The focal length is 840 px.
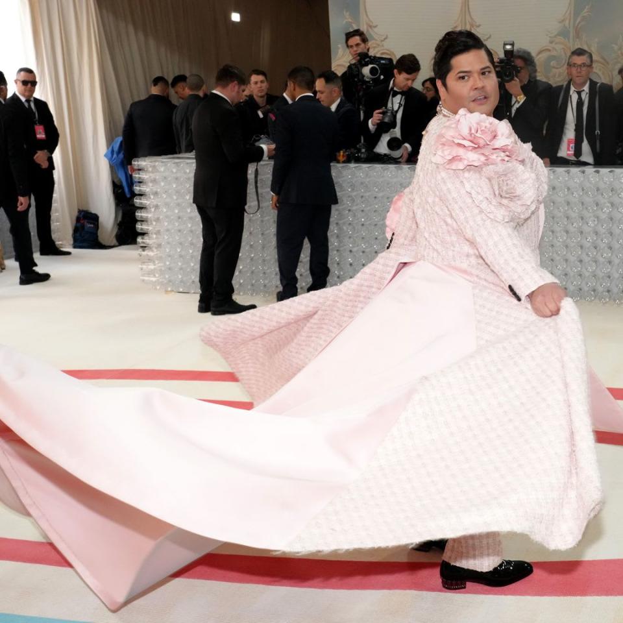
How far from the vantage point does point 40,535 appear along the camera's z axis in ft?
8.34

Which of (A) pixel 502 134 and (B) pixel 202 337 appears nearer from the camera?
(A) pixel 502 134

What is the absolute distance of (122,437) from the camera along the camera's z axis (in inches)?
63.6

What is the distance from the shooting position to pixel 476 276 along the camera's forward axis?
203cm

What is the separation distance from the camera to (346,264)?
5.43m

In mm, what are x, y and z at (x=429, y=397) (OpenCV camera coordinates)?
(249, 181, 1767)

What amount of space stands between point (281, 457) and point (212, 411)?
181mm

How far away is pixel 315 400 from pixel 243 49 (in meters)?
9.90

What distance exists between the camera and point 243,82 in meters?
4.84

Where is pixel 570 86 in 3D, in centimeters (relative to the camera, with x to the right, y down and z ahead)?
(172, -150, 559)

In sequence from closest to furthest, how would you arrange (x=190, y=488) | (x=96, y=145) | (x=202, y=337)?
(x=190, y=488), (x=202, y=337), (x=96, y=145)

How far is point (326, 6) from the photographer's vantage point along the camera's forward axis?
40.3 feet

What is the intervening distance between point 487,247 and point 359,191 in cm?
337

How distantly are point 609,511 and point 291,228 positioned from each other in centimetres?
292

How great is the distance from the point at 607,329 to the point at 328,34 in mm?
8941

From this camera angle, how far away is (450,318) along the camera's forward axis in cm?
196

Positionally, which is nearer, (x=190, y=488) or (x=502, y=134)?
(x=190, y=488)

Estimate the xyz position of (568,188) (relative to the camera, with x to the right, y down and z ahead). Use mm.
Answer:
(1507, -720, 4918)

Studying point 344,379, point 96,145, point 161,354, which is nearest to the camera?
point 344,379

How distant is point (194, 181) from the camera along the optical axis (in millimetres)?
4973

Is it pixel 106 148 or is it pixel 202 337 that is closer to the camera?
pixel 202 337

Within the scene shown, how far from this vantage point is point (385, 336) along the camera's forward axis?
6.61 feet

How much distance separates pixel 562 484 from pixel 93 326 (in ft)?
12.7
